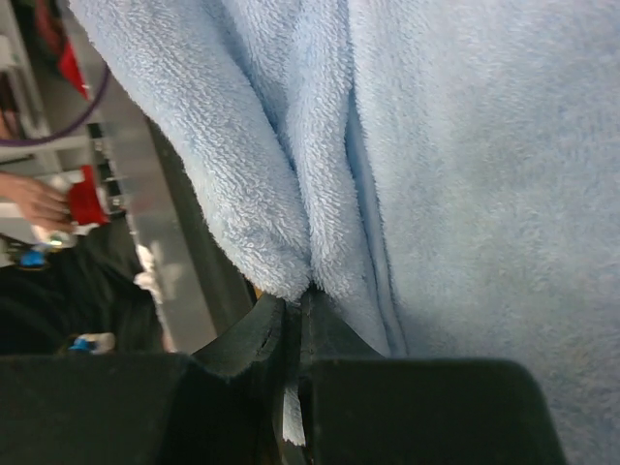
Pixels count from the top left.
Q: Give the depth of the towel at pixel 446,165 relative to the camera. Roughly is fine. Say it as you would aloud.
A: Ninety-five millimetres.
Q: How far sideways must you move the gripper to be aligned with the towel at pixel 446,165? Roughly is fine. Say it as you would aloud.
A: Right: thirty-nine millimetres.
